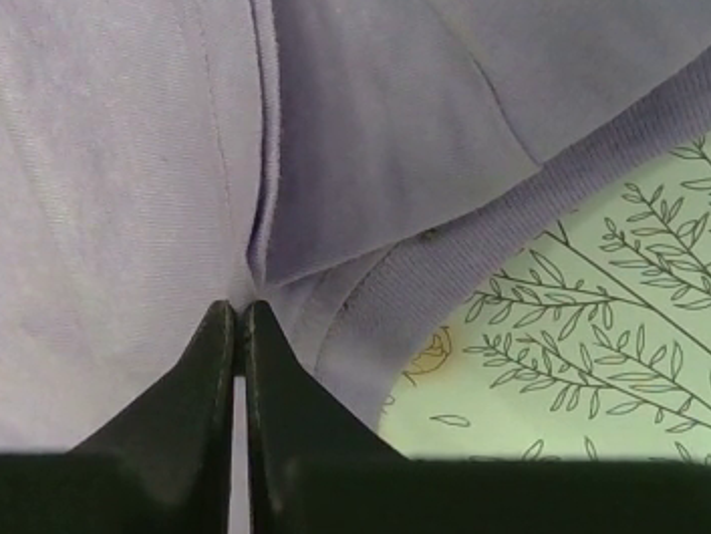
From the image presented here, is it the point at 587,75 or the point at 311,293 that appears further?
the point at 311,293

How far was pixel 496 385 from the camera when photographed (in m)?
0.18

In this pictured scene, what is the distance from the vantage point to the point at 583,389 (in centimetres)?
17.9

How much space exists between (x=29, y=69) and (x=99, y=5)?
26 mm

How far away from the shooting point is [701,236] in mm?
162

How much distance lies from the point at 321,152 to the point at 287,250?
0.02m

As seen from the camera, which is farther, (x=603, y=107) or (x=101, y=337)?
(x=101, y=337)

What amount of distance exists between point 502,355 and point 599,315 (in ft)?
0.07

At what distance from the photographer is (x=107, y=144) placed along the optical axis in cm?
17.3

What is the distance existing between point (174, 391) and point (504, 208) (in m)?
0.09

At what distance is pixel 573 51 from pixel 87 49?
102 millimetres

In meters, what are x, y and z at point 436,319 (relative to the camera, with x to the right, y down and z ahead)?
(0.016, 0.011, 0.170)

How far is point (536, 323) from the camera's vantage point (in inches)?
6.96

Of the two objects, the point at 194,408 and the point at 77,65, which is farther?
the point at 77,65

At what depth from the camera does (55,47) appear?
17.2 centimetres

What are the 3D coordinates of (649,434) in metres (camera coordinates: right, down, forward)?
(0.061, 0.035, 0.179)

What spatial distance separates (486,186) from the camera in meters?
0.15

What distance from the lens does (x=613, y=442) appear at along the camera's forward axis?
18.2 centimetres

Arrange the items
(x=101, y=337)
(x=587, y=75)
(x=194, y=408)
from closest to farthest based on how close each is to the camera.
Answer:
(x=194, y=408)
(x=587, y=75)
(x=101, y=337)

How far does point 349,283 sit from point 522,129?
1.93 inches

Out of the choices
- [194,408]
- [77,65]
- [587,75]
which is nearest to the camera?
[194,408]

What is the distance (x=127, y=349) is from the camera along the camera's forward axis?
0.625ft

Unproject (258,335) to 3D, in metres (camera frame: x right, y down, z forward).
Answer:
(-0.015, 0.011, 0.124)
